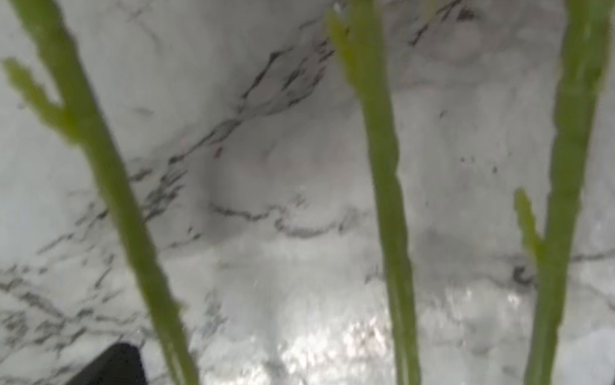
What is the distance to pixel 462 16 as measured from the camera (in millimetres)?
95

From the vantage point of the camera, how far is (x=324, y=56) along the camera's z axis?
104mm

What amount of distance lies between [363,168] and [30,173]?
0.077 metres

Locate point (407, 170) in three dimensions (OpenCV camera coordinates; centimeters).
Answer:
(2.3, -0.5, 10.9)

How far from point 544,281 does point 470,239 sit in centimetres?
2.0

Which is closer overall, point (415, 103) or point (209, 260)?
point (415, 103)

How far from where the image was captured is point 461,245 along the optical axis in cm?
11.3

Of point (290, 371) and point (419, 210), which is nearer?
point (419, 210)

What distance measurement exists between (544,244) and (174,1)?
0.312 ft

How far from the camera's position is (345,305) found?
4.86 inches

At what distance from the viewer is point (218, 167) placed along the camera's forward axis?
11.8 centimetres

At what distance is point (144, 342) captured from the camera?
0.137 m

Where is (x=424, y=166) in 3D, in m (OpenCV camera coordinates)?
(0.026, -0.006, 0.108)

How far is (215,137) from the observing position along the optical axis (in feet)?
0.378

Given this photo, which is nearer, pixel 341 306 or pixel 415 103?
pixel 415 103

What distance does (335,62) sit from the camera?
10.4 cm

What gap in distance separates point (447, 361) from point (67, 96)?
104mm

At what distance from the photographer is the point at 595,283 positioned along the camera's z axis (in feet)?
0.359

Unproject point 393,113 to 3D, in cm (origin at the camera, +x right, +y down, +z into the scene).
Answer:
(1.9, -1.6, 10.5)

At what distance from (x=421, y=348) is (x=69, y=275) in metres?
0.086

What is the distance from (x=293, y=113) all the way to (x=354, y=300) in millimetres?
44
